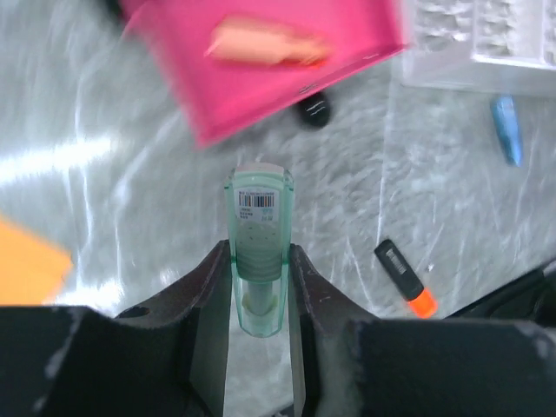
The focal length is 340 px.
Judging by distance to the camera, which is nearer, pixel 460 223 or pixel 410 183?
pixel 410 183

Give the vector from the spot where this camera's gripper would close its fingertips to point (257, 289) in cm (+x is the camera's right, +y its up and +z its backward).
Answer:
(-0.3, -1.7, 0.0)

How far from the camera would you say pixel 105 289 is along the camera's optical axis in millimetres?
284

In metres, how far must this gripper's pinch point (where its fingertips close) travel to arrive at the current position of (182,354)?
0.086

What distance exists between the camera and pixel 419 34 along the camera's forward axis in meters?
0.335

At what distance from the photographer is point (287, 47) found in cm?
23.2

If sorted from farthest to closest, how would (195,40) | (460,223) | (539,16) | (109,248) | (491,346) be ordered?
(460,223)
(539,16)
(109,248)
(195,40)
(491,346)

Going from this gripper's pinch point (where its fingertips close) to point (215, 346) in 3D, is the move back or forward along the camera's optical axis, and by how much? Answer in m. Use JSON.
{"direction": "back", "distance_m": 0.054}

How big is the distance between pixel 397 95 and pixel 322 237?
0.171 meters

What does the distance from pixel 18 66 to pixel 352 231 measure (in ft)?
1.043

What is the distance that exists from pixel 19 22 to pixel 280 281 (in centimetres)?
26.9

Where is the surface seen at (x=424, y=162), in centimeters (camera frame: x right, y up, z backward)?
(16.6, 5.4, -38.0)

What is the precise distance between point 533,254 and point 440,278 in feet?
0.541

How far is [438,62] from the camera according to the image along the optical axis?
1.028ft

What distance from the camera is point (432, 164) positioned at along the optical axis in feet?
1.259

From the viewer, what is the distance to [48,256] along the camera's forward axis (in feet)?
0.874

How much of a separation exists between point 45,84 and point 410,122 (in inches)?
13.37

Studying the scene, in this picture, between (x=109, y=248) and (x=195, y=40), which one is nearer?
(x=195, y=40)

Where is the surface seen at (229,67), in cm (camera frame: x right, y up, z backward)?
(-3.2, 9.8, -23.2)

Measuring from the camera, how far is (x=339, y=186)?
1.138 feet

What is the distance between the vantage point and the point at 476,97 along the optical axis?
0.397 metres

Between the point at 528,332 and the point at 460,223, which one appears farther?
the point at 460,223

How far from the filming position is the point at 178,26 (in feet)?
0.708

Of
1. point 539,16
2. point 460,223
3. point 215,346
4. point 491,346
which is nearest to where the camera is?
point 491,346

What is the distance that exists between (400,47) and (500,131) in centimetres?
24.2

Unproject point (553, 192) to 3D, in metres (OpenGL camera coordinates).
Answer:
(0.379, 0.025, -0.460)

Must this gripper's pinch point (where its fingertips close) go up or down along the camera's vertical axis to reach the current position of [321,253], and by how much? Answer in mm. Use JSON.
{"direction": "down", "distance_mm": 26}
